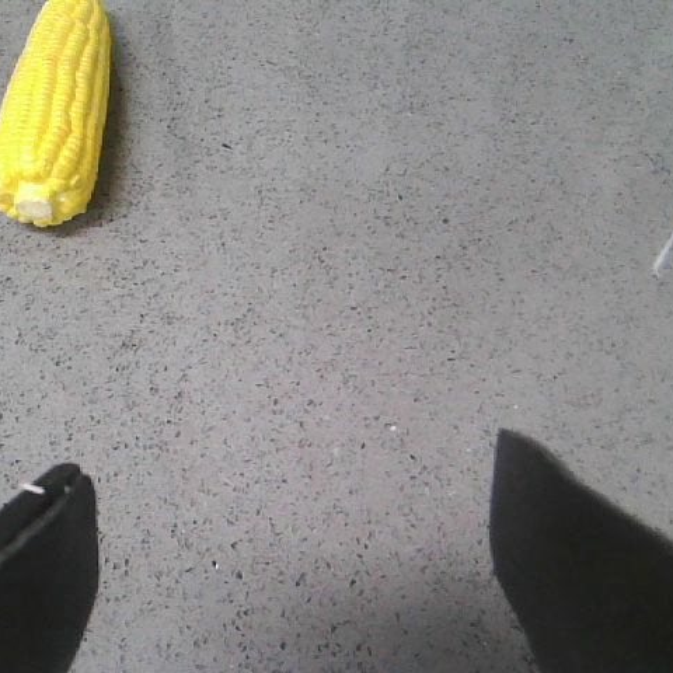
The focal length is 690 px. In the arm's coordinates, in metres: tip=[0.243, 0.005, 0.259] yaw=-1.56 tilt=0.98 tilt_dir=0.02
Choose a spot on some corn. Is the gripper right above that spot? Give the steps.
Corn: pixel (41, 167)
Spot straight below the gripper: (314, 669)
Gap right in the image ≈ -0.115 m
Gap up in the image ≈ 0.198 m
Image right, in the arm's axes = (cos(yaw), sin(yaw)) = (cos(-1.56), sin(-1.56)) = (0.011, -1.000)
Image up, in the arm's axes = (-sin(yaw), cos(yaw)) = (1.000, 0.011)
Move = gap right × image right + gap up × image up = -0.115 × (0.011, -1.000) + 0.198 × (1.000, 0.011) = (0.197, 0.117) m
Goal = tip + move = (0.243, 0.005) + (0.197, 0.117) = (0.440, 0.122) m
Distance to move = √(0.197² + 0.117²) = 0.229 m
Lined up (within 0.02 m)? 0.229 ≥ 0.02, so no
